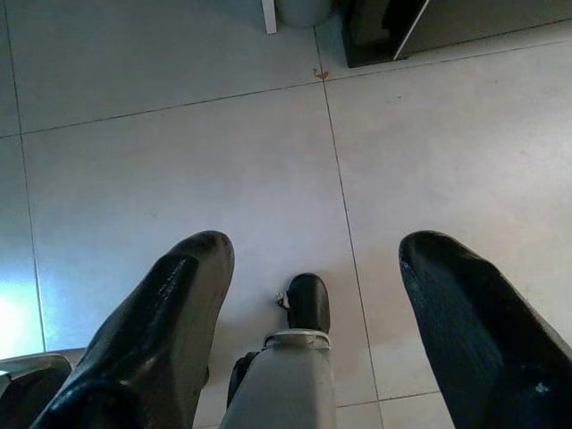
<question>Compute the depth of the surface at 237,150 in camera coordinates.
[A] 65.7 cm
[B] 31.9 cm
[C] 45.8 cm
[D] 94.4 cm</question>
<answer>A</answer>
<question>Distance of the surface at 63,136 relative to the surface at 455,147?
[A] 36.3 cm
[B] 72.7 cm</question>
<answer>B</answer>
<question>Let me check the distance from the surface at 437,86 to the surface at 534,296.
[A] 41.6 cm
[B] 90.3 cm
[C] 195.9 cm</question>
<answer>A</answer>
<question>Estimate the camera's range to the surface at 534,296.
[A] 93.7 cm
[B] 43.9 cm
[C] 30.1 cm
[D] 64.2 cm</question>
<answer>D</answer>
<question>How far is the surface at 52,230 from me, looking through this camera?
[A] 142.1 cm
[B] 67.2 cm
[C] 97.7 cm</question>
<answer>B</answer>
